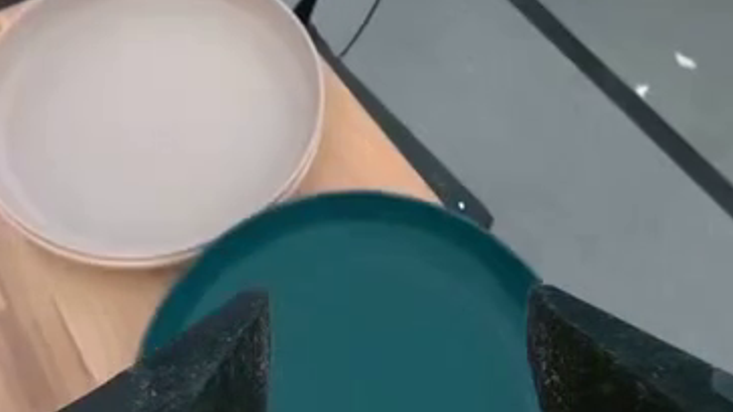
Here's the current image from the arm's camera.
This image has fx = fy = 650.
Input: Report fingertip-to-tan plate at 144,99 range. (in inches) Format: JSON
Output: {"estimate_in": 12.5}
